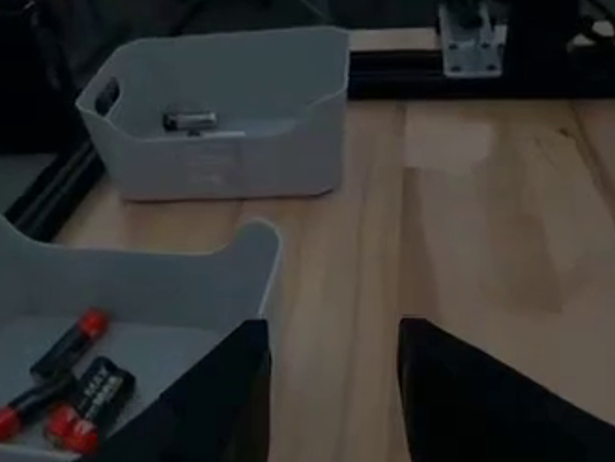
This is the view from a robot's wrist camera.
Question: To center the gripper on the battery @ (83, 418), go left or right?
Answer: The battery @ (83, 418)? left.

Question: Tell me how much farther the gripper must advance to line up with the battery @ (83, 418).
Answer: 15.2 cm from the fingertips.

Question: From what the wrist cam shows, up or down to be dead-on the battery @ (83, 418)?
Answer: Down, in the image.

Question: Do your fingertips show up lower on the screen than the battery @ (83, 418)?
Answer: No.

